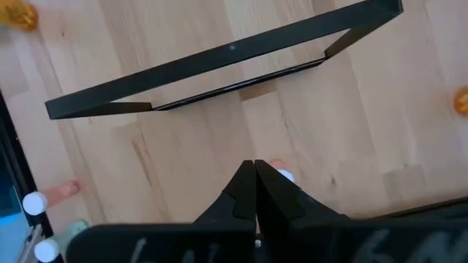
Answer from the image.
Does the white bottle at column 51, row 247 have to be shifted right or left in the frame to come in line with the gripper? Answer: right
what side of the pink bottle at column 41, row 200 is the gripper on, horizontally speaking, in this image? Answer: right
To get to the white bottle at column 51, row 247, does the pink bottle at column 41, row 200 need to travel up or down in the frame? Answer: down
